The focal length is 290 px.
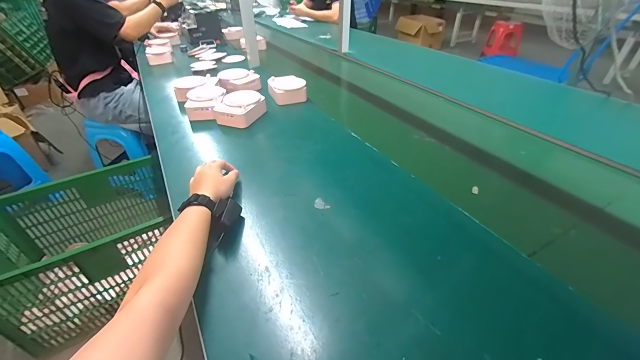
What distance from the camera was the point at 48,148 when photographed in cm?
207.7

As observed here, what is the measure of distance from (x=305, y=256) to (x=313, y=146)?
0.318m

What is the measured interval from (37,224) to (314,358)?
1443 millimetres

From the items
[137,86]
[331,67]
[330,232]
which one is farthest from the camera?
[331,67]

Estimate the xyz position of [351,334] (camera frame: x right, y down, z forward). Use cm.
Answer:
(3.7, 18.4, 34.5)

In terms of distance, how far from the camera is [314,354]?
12.97 inches

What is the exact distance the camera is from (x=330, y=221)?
0.496 meters

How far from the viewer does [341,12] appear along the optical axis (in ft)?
4.109

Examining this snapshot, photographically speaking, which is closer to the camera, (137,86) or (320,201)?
(320,201)

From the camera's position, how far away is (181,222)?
427 millimetres

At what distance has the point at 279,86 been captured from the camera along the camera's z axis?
888 mm

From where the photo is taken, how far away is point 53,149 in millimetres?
2110

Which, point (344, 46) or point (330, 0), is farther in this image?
point (330, 0)

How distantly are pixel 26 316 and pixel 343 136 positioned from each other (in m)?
1.160

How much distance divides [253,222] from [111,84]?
1456mm

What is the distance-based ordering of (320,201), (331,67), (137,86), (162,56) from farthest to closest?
(331,67) → (137,86) → (162,56) → (320,201)

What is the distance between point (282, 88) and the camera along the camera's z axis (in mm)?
871

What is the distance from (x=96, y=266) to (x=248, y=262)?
85.0cm

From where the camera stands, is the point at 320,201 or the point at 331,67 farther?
the point at 331,67

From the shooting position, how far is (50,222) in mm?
1210

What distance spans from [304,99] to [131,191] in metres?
0.996

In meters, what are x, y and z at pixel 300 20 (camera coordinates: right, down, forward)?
(-0.147, -1.212, 2.211)

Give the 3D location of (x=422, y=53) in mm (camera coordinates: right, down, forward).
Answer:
(482, -593, 1365)
